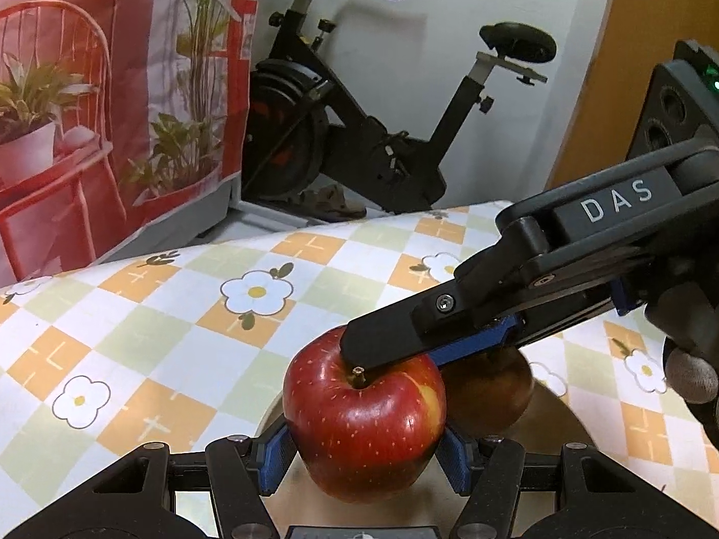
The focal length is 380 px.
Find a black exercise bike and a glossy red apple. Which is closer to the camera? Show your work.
Black exercise bike: at (372, 138), depth ~ 99.1 cm
Glossy red apple: at (367, 420), depth ~ 10.7 cm
Comparison: 10.7 < 99.1
Answer: glossy red apple
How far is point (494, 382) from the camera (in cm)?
17.6
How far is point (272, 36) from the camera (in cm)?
96.2
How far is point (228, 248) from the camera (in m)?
0.321
